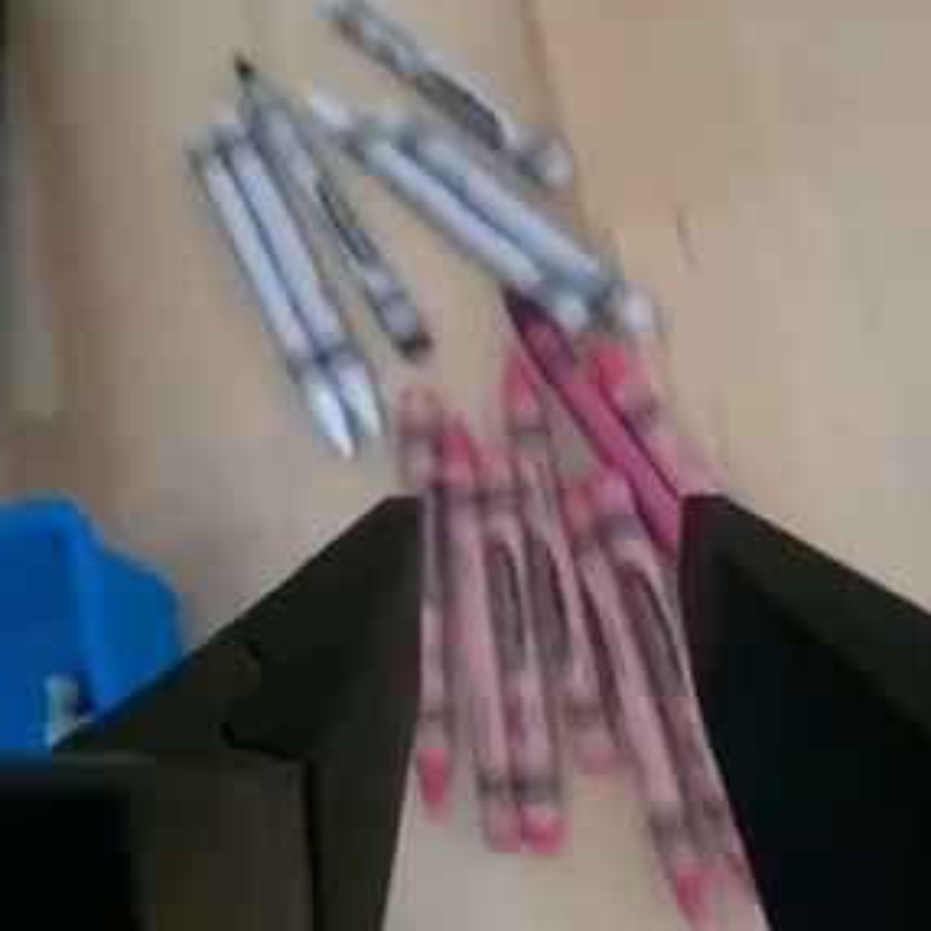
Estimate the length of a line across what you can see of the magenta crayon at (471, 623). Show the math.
Actual size ≈ 9.1 cm
Opposite edges: (447, 421), (500, 851)
Apparent size = √((500 - 447)² + (851 - 421)²) = 433 px
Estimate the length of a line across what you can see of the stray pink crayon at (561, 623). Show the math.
Actual size ≈ 8.9 cm
Opposite edges: (507, 364), (593, 772)
Apparent size = √((593 - 507)² + (772 - 364)²) = 417 px
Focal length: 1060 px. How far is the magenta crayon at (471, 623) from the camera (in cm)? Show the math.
Distance from the camera = focal length × actual size / apparent size = 1060 × 9.1 / 433 = 22.3 cm
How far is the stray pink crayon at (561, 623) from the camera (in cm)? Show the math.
Distance from the camera = focal length × actual size / apparent size = 1060 × 8.9 / 417 = 22.6 cm
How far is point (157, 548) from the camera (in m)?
0.253
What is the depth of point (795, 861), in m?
0.079
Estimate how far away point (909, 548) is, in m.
0.221
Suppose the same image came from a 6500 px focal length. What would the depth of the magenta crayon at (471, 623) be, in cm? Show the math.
Distance from the camera = focal length × actual size / apparent size = 6500 × 9.1 / 433 = 136.6 cm
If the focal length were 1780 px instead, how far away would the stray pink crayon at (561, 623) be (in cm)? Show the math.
Distance from the camera = focal length × actual size / apparent size = 1780 × 8.9 / 417 = 38.0 cm
